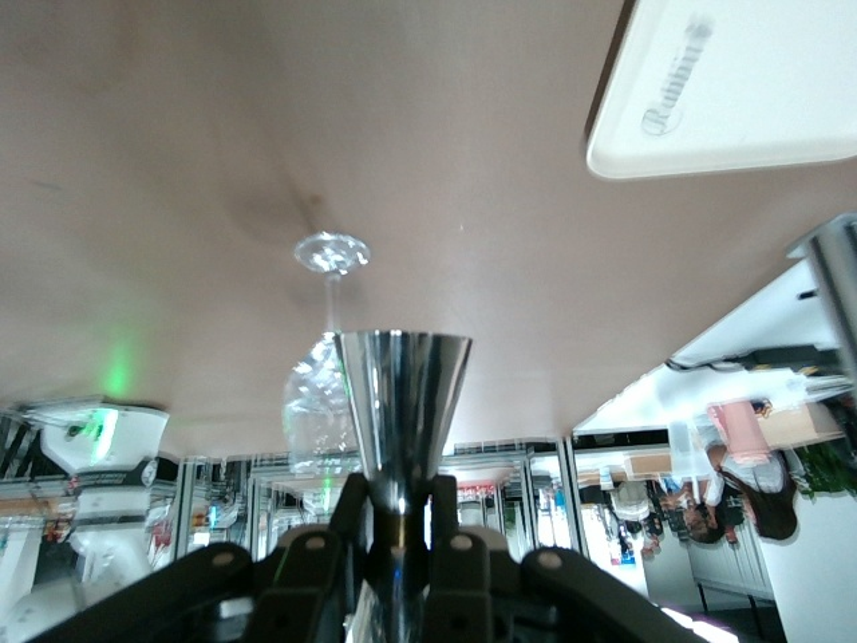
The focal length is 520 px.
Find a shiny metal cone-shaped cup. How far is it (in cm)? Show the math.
Position in the image: (403, 375)
Endpoints: (388, 511), (403, 330)
Span in pixels = √((403 − 388)² + (511 − 330)²) = 182 px
Actual span ≈ 4.9 cm
Depth = focal length × actual span ÷ span in pixels = 520 × 4.9 ÷ 182 = 14.0 cm
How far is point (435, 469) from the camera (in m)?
0.14
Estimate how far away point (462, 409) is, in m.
1.17
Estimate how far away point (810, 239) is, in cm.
50.1
